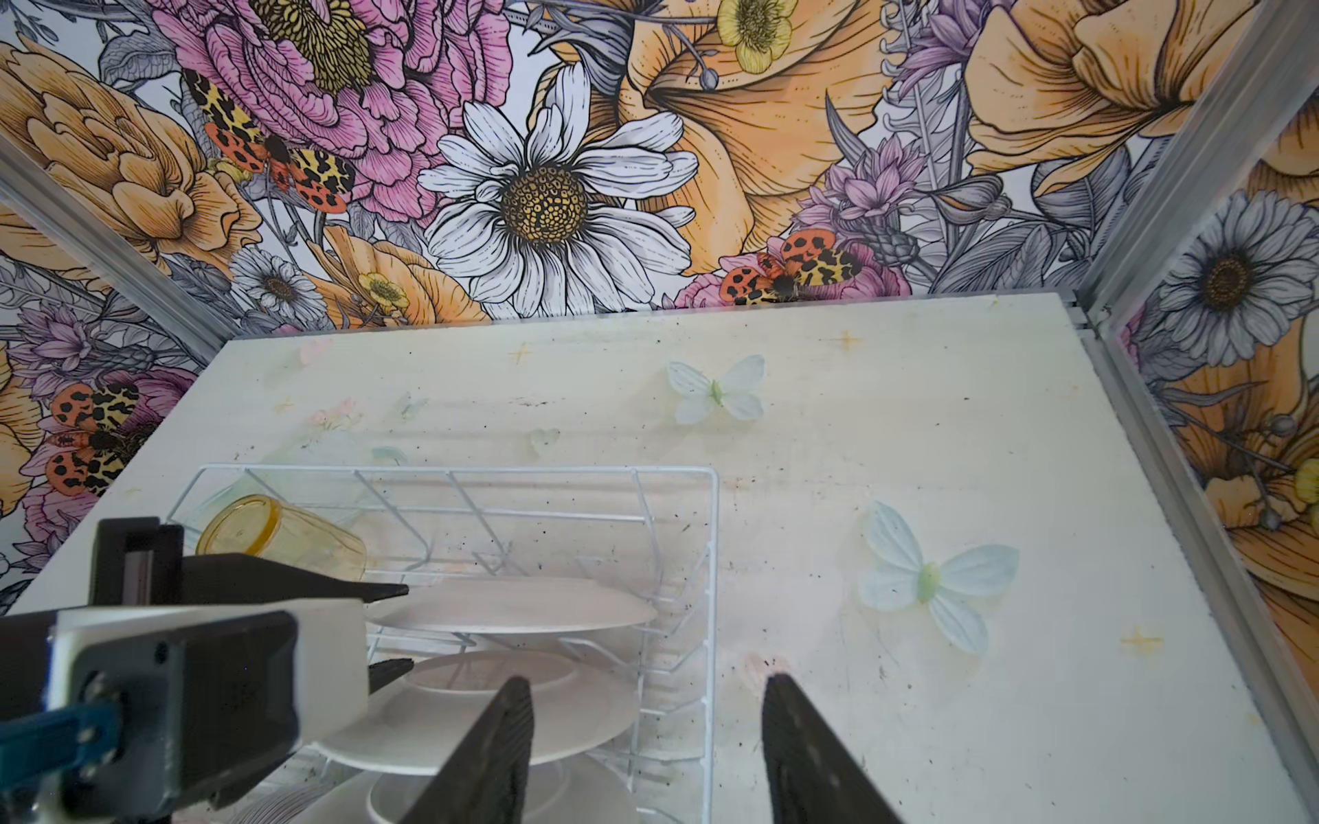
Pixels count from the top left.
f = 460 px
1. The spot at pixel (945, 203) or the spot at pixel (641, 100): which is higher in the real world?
spot at pixel (641, 100)
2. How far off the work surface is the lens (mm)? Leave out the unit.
372
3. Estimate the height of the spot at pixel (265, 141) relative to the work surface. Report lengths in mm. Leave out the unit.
226
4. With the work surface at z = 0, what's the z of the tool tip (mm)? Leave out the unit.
268
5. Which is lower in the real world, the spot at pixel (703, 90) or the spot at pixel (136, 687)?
spot at pixel (703, 90)
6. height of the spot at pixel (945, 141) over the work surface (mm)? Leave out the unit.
140
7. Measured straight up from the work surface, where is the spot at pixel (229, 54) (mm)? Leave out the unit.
294
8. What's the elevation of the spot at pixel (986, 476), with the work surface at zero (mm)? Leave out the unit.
0
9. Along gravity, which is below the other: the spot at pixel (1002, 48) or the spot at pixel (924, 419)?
spot at pixel (924, 419)
